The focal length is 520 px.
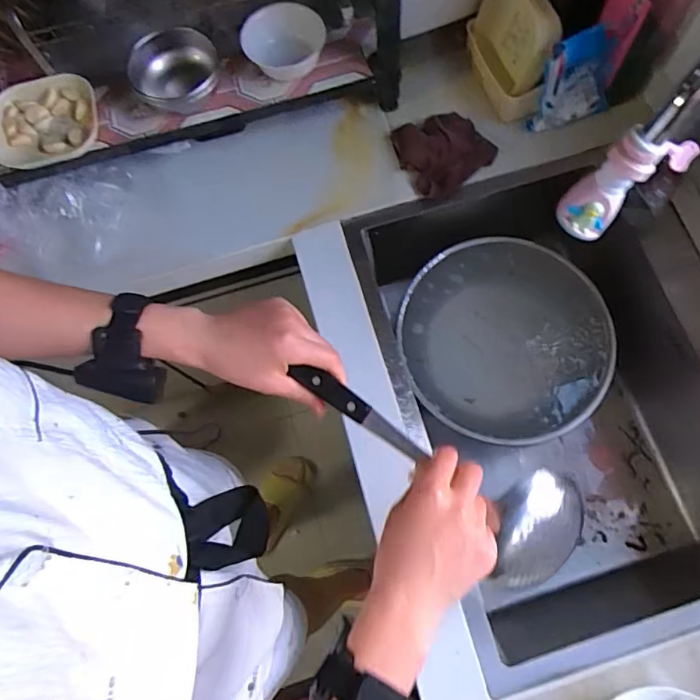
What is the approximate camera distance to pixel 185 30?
684mm

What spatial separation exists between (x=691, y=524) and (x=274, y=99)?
0.860 m

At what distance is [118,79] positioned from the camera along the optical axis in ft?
2.466

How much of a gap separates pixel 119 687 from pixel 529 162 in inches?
29.32

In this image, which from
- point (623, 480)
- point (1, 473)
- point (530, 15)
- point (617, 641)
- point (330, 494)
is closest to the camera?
point (1, 473)

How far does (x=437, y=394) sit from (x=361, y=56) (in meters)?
0.482

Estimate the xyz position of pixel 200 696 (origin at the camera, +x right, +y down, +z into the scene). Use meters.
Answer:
(-0.118, 0.276, 0.442)

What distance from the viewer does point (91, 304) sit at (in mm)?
439

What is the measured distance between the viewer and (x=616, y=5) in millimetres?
621

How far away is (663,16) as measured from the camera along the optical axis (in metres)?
0.616

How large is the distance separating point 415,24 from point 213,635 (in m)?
0.786

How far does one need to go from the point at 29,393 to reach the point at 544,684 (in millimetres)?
574

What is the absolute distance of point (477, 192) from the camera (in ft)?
2.427

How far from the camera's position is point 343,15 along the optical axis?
0.726 meters

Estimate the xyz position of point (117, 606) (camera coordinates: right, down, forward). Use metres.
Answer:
(-0.135, 0.149, 0.323)

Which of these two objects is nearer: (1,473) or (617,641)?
(1,473)

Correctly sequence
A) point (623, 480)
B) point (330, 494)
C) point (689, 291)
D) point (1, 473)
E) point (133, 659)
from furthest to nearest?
point (330, 494), point (689, 291), point (623, 480), point (133, 659), point (1, 473)

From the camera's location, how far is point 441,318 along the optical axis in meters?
0.773

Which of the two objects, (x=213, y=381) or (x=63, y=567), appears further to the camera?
(x=213, y=381)

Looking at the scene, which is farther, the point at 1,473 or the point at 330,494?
the point at 330,494

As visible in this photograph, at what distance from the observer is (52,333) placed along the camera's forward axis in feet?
1.394

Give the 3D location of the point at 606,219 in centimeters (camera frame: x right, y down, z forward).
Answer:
(23.8, -12.1, 46.7)

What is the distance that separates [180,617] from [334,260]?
1.660ft
